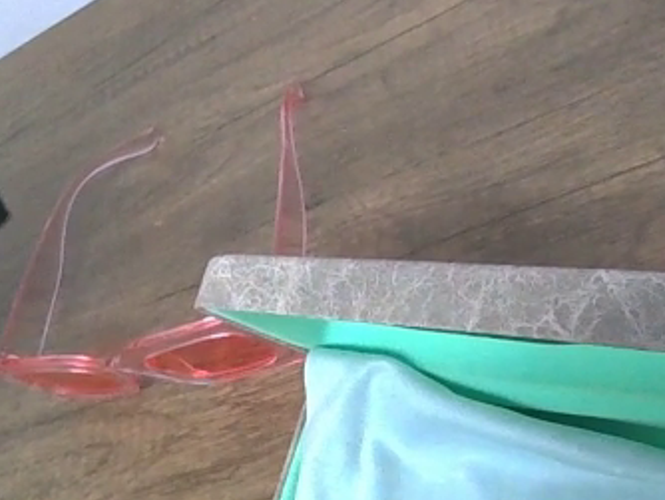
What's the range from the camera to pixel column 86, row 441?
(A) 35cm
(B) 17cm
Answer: (A) 35cm
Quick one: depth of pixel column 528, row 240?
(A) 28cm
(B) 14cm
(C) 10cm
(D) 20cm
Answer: (A) 28cm
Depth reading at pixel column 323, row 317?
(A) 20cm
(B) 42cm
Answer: (A) 20cm
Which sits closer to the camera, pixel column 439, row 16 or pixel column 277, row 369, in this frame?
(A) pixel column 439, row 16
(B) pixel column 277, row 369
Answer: (B) pixel column 277, row 369
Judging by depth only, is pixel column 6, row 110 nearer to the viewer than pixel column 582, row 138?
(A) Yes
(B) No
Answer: (B) No
